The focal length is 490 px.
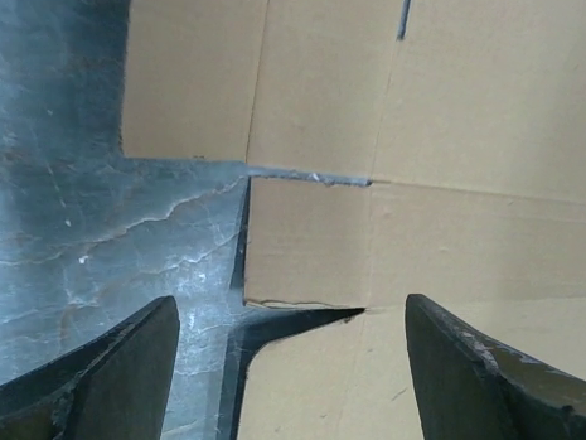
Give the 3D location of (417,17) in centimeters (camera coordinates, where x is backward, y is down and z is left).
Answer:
(-21.4, -8.7, -5.3)

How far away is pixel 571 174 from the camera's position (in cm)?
28.5

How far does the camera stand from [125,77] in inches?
6.62

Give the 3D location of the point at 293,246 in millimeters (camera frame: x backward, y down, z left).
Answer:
(-212, 12, 0)

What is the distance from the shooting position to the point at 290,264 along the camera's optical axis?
213 mm

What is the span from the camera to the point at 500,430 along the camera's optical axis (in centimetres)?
7.8

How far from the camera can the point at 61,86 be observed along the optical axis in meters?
0.160

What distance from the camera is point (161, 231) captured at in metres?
0.186

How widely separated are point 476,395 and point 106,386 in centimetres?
6.8

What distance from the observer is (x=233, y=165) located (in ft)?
0.631

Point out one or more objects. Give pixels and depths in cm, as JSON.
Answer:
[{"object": "box", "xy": [487, 130], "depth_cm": 24.8}]

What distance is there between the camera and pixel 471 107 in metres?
0.240

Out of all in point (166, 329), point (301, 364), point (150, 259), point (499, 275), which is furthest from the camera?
point (499, 275)

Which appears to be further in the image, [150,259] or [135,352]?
[150,259]

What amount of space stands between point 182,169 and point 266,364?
0.296ft

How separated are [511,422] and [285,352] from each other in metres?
0.147

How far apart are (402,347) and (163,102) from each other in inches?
6.67
